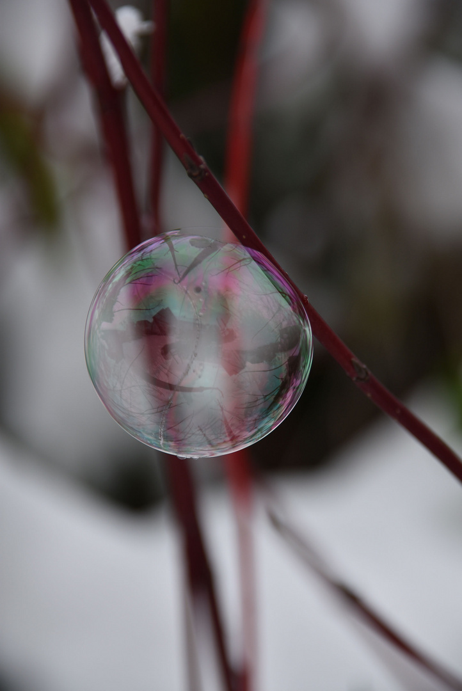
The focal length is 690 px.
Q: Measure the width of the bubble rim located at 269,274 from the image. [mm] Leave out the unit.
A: 40
